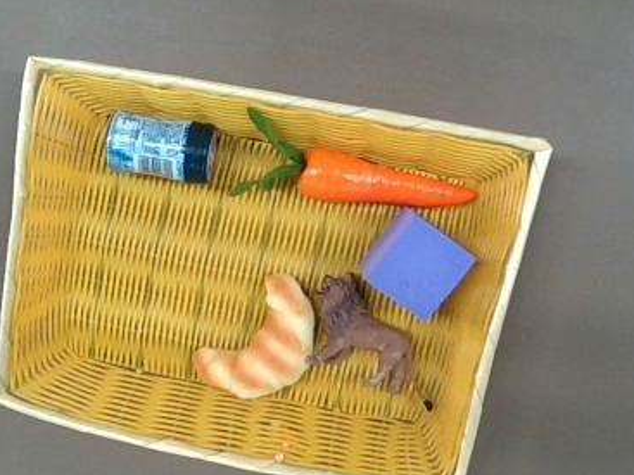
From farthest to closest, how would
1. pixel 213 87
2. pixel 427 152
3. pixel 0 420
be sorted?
pixel 0 420, pixel 427 152, pixel 213 87

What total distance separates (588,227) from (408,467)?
249 mm

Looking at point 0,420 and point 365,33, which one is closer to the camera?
point 365,33

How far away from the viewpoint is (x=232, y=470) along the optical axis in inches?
23.77

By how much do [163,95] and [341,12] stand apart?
160 millimetres

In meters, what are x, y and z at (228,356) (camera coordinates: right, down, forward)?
(-0.075, 0.101, 0.563)

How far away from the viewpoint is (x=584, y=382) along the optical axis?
57.8 cm

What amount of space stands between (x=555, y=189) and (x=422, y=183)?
0.12 m

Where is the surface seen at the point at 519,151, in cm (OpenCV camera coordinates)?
(14.9, -6.3, 49.7)

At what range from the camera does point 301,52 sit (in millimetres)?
553

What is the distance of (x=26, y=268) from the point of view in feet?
1.74

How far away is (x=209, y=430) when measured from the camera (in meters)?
0.54

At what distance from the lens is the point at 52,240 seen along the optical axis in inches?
21.79

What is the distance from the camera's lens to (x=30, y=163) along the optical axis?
1.679 ft

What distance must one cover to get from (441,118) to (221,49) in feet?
0.62

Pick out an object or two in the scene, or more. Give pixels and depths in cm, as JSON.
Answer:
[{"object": "yellow basket", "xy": [26, 280], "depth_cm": 53.3}]

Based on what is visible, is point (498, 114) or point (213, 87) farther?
point (498, 114)

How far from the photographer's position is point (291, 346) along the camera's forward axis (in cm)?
54.3
